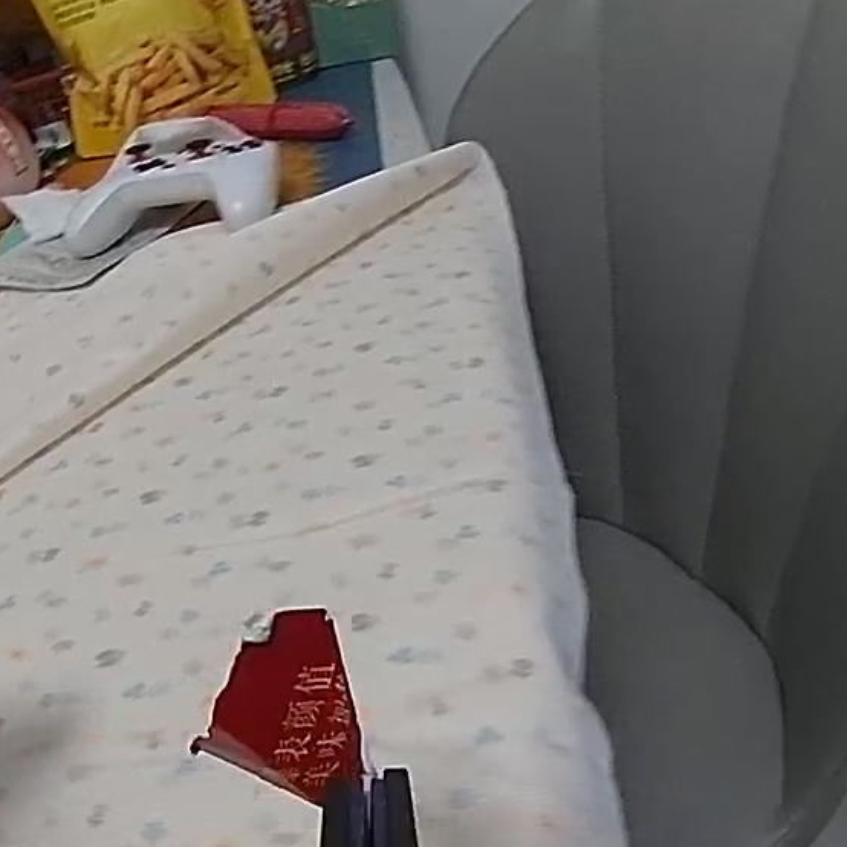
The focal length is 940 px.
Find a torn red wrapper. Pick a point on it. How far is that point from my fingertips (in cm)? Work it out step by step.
Where the fingertips would meet: at (359, 815), depth: about 12.9 cm
Torn red wrapper: at (288, 719), depth: about 13.1 cm
Ahead = object depth - fingertip depth = 13.1 - 12.9 = 0.2 cm
Right of the fingertips: about -1.0 cm
Down from the fingertips: about -1.4 cm
Distance = sqrt(ahead^2 + right^2 + down^2) = sqrt(0.2^2 + (-1.0)^2 + (-1.4)^2) = 1.7 cm
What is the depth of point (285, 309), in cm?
48.2
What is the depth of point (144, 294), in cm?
47.2
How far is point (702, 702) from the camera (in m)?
0.598
